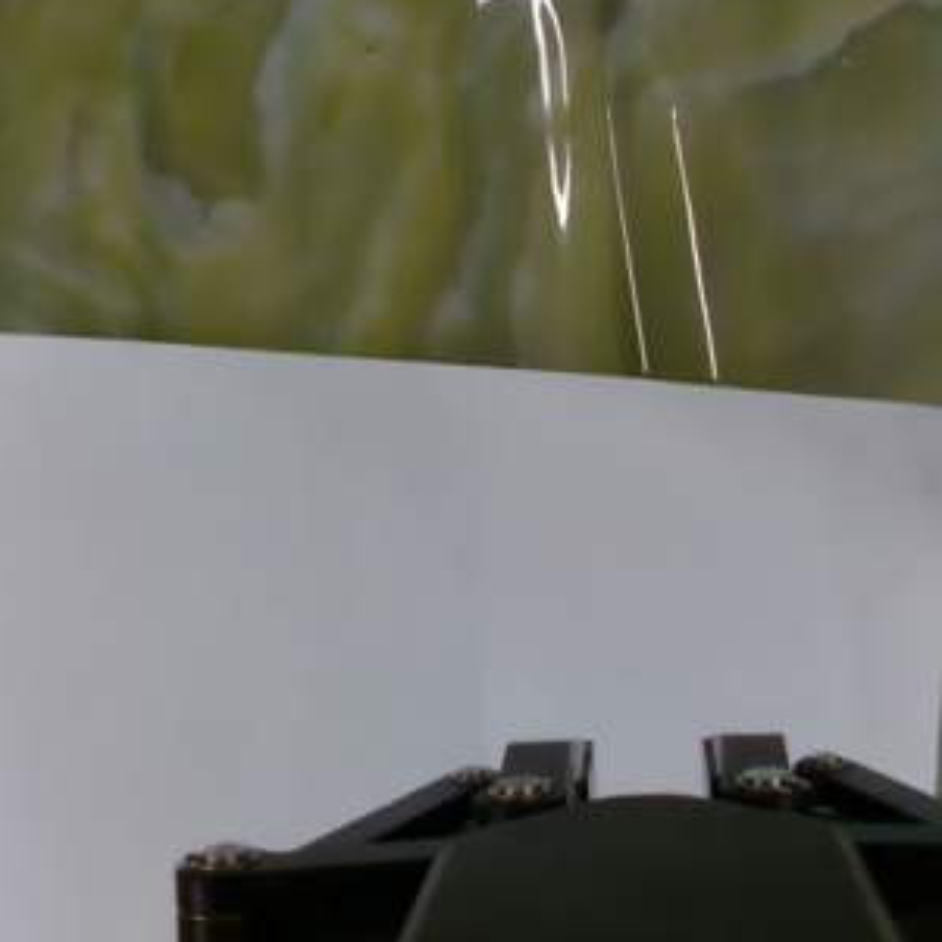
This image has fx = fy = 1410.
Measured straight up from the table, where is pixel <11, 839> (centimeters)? 0.0 cm
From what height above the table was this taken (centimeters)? 35.2 cm
